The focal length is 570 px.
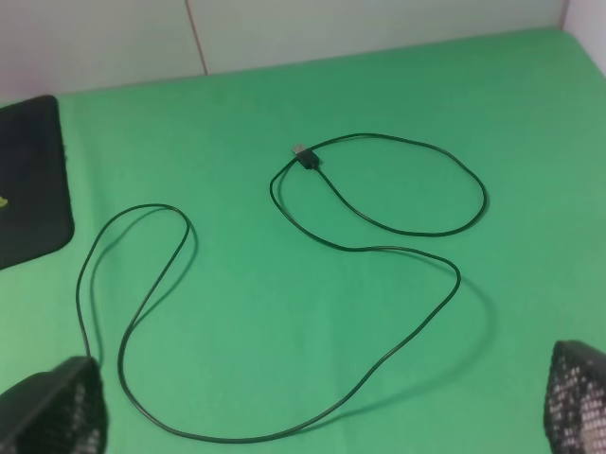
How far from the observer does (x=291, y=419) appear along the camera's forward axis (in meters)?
0.36

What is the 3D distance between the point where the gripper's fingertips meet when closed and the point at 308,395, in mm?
265

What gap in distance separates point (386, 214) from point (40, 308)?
0.28 meters

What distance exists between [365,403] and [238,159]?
0.27 m

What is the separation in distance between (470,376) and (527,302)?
7.3 cm

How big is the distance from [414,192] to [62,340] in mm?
301

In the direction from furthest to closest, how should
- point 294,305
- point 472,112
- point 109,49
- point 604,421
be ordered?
point 109,49
point 472,112
point 294,305
point 604,421

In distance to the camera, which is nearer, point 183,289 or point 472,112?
point 183,289

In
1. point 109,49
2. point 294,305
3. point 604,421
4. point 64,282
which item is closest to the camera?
point 604,421

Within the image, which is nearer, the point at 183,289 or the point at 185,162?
the point at 183,289

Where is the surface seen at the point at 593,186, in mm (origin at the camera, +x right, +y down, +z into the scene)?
(236, -36, 465)

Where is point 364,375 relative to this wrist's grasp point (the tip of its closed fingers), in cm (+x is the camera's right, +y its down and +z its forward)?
(3.7, 6.5, 25.8)

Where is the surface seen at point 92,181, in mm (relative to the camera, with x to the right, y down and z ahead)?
(-198, -47, 545)

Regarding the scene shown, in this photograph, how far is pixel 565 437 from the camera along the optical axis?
11.3cm

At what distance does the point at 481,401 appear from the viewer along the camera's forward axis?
0.36 m

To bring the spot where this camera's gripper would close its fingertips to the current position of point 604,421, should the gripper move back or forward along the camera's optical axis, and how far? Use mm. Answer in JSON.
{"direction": "back", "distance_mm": 19}

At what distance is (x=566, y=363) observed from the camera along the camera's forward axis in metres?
0.11

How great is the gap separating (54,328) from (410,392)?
10.48 inches

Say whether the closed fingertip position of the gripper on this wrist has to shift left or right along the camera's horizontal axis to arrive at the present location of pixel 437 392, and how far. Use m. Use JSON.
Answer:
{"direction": "right", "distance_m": 0.082}

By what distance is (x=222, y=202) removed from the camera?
1.655 ft

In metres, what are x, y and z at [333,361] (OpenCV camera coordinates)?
(0.022, 0.089, 0.387)

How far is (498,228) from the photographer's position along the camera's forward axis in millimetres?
448

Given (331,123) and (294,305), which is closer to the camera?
(294,305)

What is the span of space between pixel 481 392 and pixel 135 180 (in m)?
0.35

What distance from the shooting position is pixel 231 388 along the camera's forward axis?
384 millimetres

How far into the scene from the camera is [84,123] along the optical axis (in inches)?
23.99

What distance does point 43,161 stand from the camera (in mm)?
568
